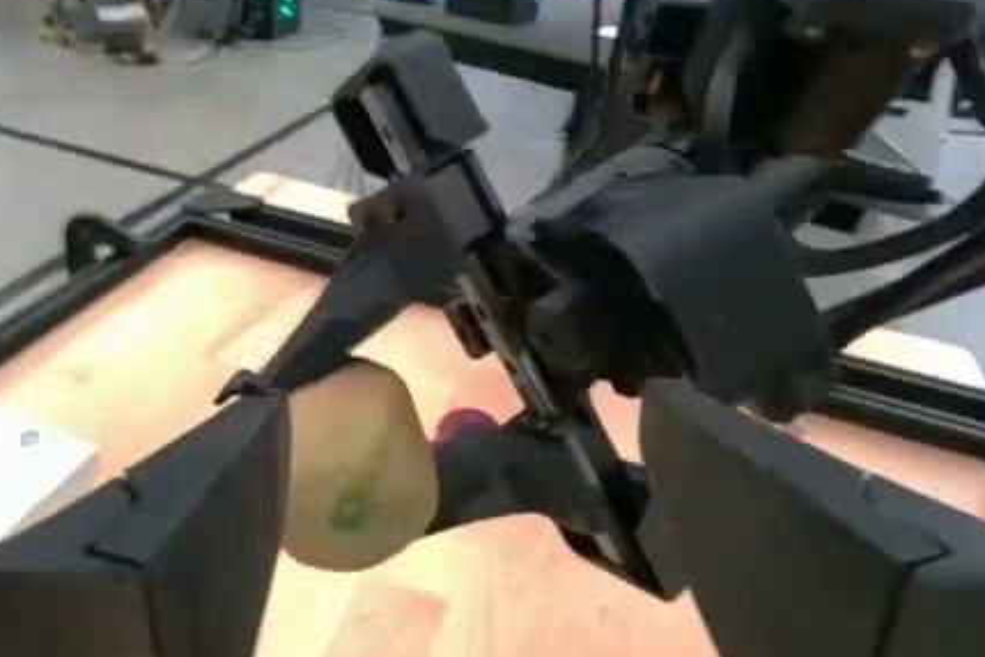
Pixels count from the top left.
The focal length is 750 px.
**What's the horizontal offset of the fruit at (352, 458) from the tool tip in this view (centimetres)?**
Left 2.0cm.

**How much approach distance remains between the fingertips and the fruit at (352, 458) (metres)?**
0.052m.

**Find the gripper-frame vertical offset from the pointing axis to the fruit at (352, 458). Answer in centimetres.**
Down 4.4cm.

